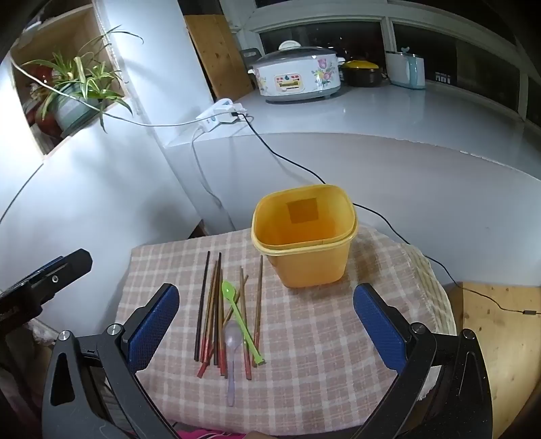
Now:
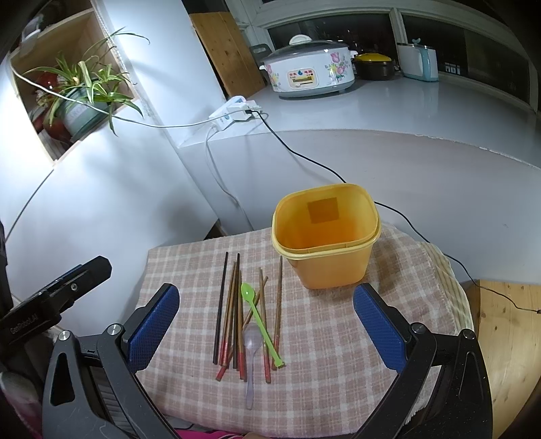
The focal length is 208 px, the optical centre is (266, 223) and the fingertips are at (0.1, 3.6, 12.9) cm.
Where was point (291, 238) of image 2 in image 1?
[270, 235]
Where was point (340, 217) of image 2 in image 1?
[319, 217]
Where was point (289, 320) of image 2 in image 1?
[269, 318]
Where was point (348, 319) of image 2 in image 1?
[327, 317]
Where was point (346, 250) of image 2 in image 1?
[323, 247]
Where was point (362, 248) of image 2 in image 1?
[339, 245]
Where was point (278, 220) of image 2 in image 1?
[257, 218]
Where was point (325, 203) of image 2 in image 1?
[305, 203]
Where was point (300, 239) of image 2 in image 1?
[279, 236]
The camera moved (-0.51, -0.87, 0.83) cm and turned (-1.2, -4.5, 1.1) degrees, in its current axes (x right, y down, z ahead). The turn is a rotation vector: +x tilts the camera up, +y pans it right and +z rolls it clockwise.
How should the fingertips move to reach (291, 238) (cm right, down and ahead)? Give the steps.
In image 1: (270, 235)
Lens distortion: small
Without the rotation = (270, 235) rotated by (1.2, 4.5, -1.1) degrees = (287, 230)
Shift in y = 230 - 238 = -8 px, too small to triangulate
Estimated depth: about 32.8 cm
Right of the camera = (x - centre x) * depth / focal length = (291 - 266) * 32.8 / 208 = 3.9 cm
Down from the camera = (y - centre y) * depth / focal length = (238 - 223) * 32.8 / 208 = 2.4 cm
From the fingertips = (right, down, depth) - fingertips = (3.9, 2.4, 32.8) - (0.1, 3.6, 12.9) = (3.8, -1.2, 19.9) cm
If I closed now, would that point be between the fingertips? no
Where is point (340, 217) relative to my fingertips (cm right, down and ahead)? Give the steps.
In image 1: (319, 217)
Lens distortion: small
Without the rotation = (319, 217) rotated by (1.2, 4.5, -1.1) degrees = (337, 211)
Shift in y = 211 - 217 = -6 px, too small to triangulate
Estimated depth: about 33.3 cm
Right of the camera: about 12.3 cm
Down from the camera: about -1.1 cm
From the fingertips = (right, down, depth) - fingertips = (12.3, -1.1, 33.3) - (0.1, 3.6, 12.9) = (12.2, -4.7, 20.4) cm
If I closed now, would that point be between the fingertips? no
